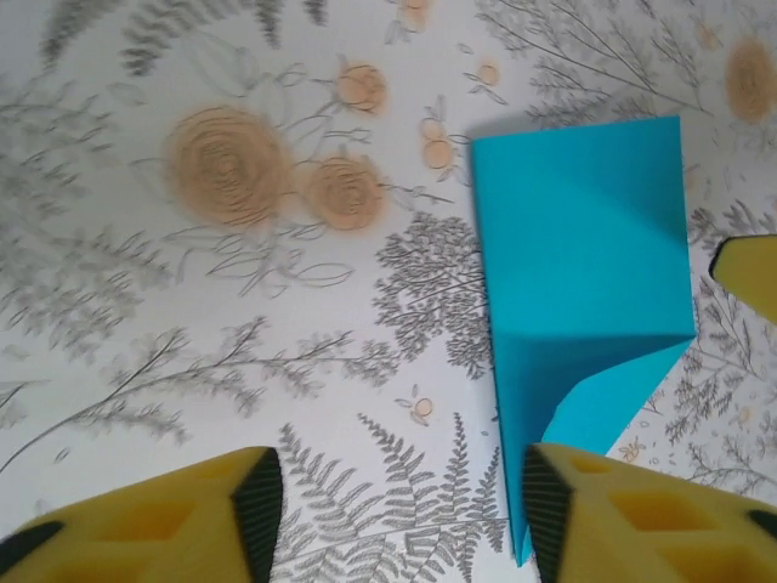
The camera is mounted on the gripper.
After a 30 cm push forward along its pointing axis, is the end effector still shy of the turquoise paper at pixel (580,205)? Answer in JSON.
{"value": false}

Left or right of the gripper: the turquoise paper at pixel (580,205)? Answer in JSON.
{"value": "right"}

